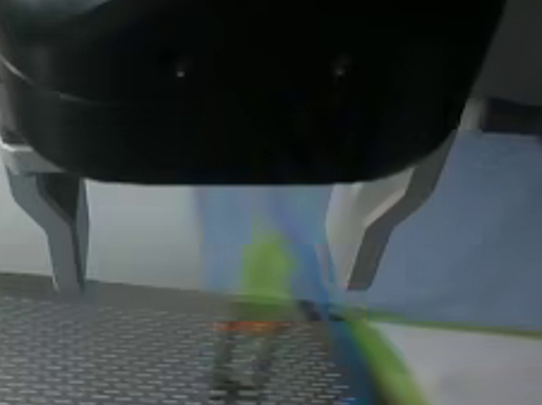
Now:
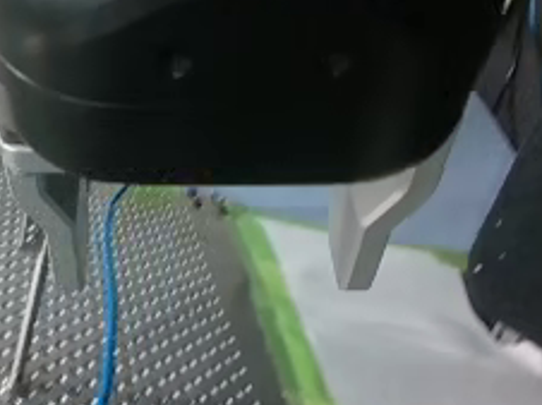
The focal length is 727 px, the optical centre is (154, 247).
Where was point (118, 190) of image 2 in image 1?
[234, 312]
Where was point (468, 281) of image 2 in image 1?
out of view
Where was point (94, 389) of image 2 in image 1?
out of view
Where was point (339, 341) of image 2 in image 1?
out of view
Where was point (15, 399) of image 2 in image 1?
out of view
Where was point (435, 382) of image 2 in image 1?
out of view
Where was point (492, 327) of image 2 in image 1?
out of view
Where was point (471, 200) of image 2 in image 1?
out of view
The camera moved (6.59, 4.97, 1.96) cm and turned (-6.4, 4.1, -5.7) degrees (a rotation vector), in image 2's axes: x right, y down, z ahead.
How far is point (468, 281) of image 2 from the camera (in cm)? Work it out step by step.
In image 1: out of view, so can't triangulate
Depth by eye ≈ 85.2 cm
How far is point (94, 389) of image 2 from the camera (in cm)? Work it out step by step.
In image 1: out of view, so can't triangulate
Depth by eye ≈ 49.0 cm
